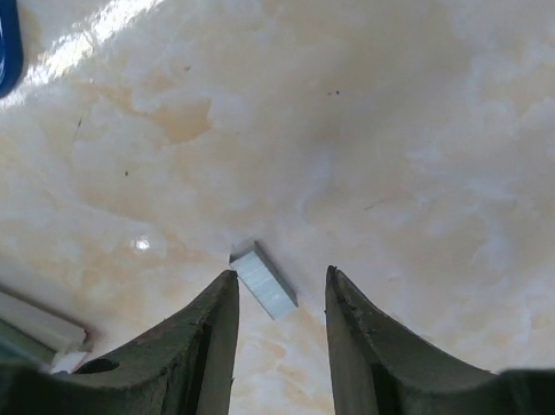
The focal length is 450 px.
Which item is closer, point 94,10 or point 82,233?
point 94,10

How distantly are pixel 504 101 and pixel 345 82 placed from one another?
0.062m

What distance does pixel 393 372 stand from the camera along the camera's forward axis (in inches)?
2.68

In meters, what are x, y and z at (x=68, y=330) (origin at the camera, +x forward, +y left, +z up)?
(0.191, 0.089, -0.052)

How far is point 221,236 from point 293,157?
0.044 meters

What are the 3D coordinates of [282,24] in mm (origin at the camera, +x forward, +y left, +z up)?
(152, -2, 62)

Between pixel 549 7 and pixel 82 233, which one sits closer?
pixel 549 7

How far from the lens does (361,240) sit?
18.7cm

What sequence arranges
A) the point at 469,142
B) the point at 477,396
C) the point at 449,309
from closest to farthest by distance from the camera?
the point at 477,396 < the point at 469,142 < the point at 449,309

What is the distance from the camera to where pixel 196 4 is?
148 mm

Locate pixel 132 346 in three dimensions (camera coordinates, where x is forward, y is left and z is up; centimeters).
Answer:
(8.5, 2.7, -2.6)

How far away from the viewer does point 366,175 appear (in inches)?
6.91

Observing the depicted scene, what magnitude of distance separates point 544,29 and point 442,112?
45 mm

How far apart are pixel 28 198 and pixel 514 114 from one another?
18.8cm

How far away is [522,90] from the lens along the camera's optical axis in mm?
165

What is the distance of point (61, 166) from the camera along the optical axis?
0.168m

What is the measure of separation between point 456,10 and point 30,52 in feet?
0.474

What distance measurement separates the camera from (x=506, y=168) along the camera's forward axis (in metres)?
0.177

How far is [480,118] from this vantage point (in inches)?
6.64

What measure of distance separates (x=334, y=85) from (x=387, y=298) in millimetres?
98

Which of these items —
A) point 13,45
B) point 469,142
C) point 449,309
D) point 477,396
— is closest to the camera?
point 477,396

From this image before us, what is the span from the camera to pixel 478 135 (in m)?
0.171
